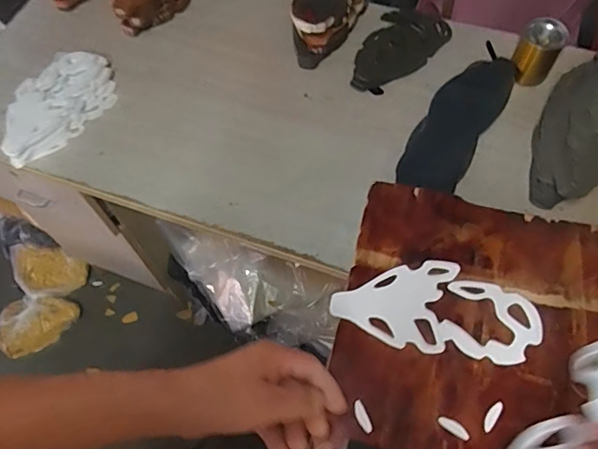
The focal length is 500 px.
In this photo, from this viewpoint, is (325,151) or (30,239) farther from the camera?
(30,239)

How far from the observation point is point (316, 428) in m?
0.422

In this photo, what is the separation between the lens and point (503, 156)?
2.699 ft

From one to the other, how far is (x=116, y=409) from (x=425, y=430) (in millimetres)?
306

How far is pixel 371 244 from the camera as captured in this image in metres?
0.608

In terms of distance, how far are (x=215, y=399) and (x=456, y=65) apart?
2.400 feet

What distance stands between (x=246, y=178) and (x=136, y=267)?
0.820 metres

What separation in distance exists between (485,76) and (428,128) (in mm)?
148

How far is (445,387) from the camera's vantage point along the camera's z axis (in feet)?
1.712

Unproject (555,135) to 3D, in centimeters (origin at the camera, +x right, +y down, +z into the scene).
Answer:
(37.7, -13.0, 72.6)

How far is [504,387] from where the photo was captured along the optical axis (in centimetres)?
51.7

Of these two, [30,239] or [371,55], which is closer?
[371,55]

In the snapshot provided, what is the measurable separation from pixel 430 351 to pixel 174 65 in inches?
27.86

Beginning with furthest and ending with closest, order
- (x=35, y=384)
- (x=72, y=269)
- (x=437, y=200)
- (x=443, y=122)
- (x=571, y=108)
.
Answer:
1. (x=72, y=269)
2. (x=443, y=122)
3. (x=571, y=108)
4. (x=437, y=200)
5. (x=35, y=384)

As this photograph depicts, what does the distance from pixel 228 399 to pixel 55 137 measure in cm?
65.4

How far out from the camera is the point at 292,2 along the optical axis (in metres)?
0.901

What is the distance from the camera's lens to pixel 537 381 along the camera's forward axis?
515 millimetres

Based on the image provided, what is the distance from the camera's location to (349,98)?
2.881 feet

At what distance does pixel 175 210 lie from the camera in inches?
31.20

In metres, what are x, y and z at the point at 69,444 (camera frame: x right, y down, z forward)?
(-0.170, 0.162, 0.367)

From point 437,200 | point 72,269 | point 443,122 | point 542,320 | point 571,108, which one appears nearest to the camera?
point 542,320

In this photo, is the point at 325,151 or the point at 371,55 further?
the point at 371,55

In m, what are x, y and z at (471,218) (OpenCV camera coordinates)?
(0.213, -0.007, 0.611)
